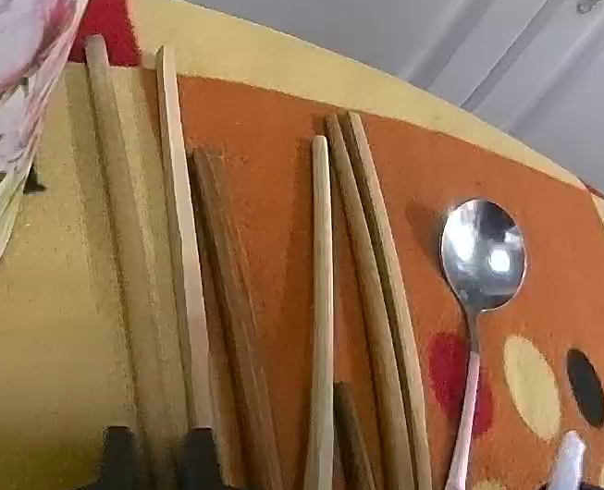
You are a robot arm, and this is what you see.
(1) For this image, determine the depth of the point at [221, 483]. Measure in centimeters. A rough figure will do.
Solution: 10 cm from the camera.
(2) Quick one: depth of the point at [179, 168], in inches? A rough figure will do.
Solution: About 7 in from the camera.
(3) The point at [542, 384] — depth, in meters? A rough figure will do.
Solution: That's 0.20 m.
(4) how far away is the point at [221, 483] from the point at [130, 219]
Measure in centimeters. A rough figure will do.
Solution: About 9 cm apart.
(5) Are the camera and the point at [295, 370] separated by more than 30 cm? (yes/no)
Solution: no
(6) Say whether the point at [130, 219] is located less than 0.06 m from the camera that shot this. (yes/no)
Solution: no
